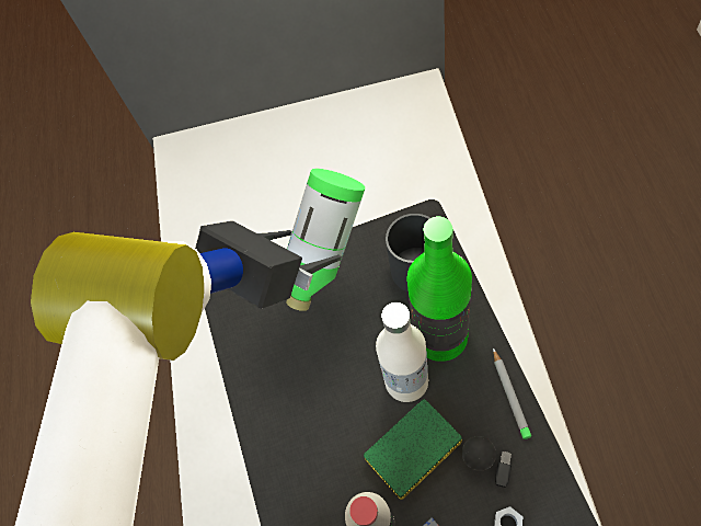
camera distance: point (x=403, y=244) less than the plug at (x=503, y=470)? Answer yes or no.
No
distance from camera to the sponge at (x=413, y=448) in centimetres?
88.2 cm
Judging from the image, how far is point (x=278, y=6) from the plug at (x=503, y=470) in centimetres?
72.5 cm
Which sits in front relative to the camera, point (x=292, y=321) or the bottle at (x=402, y=355)?
The bottle at (x=402, y=355)
Along the viewing direction, how far away is point (x=180, y=364) in centimetres?
100.5 cm
